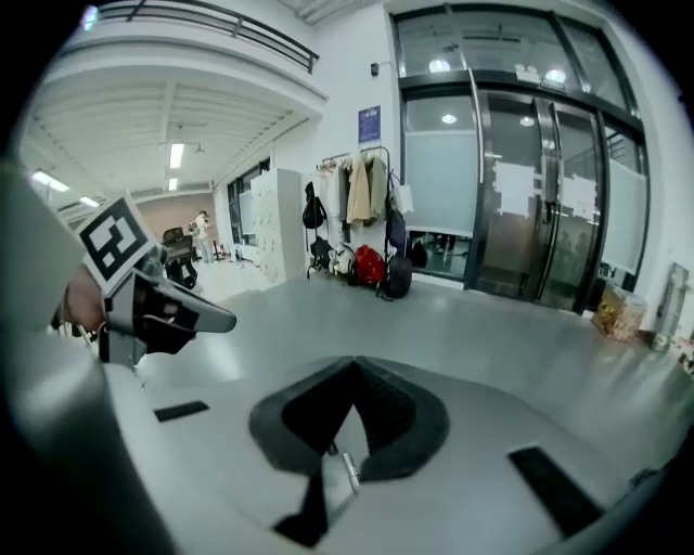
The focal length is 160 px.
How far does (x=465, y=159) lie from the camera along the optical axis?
4.663 feet

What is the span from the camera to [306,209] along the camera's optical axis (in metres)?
2.072

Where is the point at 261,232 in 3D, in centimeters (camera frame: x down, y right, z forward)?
(-72.3, -155.4, 257.9)

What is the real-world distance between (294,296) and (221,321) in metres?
1.631

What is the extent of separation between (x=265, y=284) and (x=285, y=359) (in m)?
2.089

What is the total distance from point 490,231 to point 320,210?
2153 mm

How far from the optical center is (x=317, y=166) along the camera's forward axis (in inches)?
70.89

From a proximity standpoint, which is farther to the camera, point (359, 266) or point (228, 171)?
point (228, 171)

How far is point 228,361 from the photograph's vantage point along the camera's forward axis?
839 millimetres

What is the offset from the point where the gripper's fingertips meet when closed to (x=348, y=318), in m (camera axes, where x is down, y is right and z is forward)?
(0.321, -0.017, 1.249)

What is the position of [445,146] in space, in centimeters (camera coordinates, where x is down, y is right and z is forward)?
(-152.2, 111.7, 149.4)

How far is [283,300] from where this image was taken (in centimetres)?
161.7

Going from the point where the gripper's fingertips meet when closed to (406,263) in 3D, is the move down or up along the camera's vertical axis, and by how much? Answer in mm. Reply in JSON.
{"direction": "up", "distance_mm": 159}

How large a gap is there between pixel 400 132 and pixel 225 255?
6356mm

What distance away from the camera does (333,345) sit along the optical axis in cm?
105.0

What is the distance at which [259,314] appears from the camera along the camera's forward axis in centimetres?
136.2

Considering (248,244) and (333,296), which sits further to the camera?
(248,244)

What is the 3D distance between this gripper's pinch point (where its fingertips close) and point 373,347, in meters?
1.040

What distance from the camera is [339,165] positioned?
159.0 cm

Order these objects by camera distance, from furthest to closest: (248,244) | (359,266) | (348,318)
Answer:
1. (248,244)
2. (359,266)
3. (348,318)

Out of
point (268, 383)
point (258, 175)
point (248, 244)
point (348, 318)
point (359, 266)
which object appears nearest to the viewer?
point (268, 383)

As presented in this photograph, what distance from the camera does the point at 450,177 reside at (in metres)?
1.588

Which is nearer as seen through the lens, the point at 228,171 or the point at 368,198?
the point at 368,198

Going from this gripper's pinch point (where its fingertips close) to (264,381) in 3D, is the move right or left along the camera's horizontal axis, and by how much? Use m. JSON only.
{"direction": "left", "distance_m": 0.481}

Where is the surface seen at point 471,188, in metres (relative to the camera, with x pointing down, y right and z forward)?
(-0.990, 1.374, 1.498)

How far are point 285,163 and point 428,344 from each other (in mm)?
3320

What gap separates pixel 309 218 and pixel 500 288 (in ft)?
8.534
